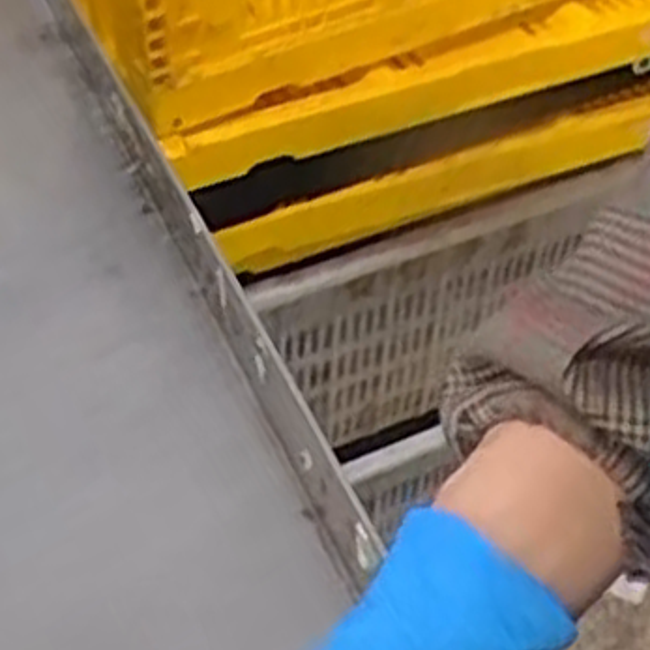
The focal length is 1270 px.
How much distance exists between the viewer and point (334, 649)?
386 millimetres

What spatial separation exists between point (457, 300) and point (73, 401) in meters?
0.683

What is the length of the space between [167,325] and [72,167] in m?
0.138

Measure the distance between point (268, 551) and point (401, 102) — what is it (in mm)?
532

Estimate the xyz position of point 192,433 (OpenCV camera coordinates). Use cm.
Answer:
(-6.0, 4.8, 57.1)

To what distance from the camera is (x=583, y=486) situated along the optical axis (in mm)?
404

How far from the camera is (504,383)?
1.352 ft

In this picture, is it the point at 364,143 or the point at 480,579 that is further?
the point at 364,143

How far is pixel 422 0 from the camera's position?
3.169 feet

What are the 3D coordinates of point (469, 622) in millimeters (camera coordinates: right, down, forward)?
(43, 88, 384)

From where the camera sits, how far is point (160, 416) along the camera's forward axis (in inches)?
22.77

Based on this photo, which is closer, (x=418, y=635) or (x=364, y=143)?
(x=418, y=635)

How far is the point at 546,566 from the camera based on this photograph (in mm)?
400

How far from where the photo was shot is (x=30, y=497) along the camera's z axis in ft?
1.789

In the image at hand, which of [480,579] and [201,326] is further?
[201,326]

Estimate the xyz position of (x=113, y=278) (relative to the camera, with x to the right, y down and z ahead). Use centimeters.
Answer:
(-10.8, -2.4, 64.9)

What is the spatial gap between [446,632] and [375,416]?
900 mm

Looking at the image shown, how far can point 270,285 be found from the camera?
105.4 centimetres

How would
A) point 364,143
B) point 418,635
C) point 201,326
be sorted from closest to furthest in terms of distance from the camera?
point 418,635 < point 201,326 < point 364,143

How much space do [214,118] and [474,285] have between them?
394 mm

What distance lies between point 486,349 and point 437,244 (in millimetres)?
714

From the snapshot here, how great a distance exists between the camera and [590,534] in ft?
1.314

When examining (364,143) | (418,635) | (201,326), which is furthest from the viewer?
(364,143)
